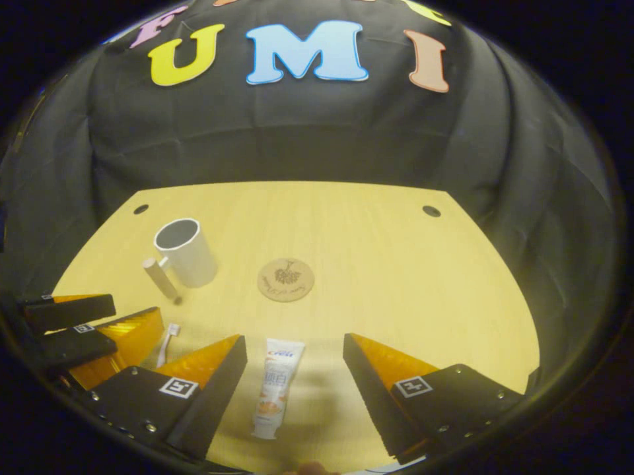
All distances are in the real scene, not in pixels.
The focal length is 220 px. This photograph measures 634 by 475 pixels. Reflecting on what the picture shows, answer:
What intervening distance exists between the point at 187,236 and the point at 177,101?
605mm

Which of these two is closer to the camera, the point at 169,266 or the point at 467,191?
the point at 169,266

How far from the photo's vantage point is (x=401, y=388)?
2.49 inches

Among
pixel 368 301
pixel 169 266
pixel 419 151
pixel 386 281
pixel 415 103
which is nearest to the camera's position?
pixel 169 266

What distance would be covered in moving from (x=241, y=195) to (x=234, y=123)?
28.5 cm

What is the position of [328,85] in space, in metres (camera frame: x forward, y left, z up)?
(0.456, -0.046, 0.495)

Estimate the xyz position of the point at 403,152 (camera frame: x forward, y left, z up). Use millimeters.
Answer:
(594, -282, 310)

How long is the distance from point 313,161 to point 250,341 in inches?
23.11

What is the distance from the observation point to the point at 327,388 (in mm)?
183

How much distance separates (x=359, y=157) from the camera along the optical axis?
615 millimetres

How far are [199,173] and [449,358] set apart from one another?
2.866ft

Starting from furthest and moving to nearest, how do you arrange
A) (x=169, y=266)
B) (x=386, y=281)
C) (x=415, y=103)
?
(x=415, y=103) → (x=386, y=281) → (x=169, y=266)

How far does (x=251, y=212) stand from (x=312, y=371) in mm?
386

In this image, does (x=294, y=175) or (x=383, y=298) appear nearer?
(x=383, y=298)

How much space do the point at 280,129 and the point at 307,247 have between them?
1.447ft

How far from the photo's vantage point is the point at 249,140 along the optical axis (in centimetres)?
58.0

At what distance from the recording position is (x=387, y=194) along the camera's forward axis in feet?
1.854

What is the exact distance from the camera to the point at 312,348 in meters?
0.226

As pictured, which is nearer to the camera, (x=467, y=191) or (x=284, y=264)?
(x=284, y=264)

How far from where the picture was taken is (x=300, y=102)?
0.500 metres

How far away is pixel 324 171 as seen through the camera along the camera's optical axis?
65.2 cm

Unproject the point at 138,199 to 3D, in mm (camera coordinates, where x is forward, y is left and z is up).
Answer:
(519, 601, 155)

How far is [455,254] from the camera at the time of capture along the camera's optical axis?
369mm
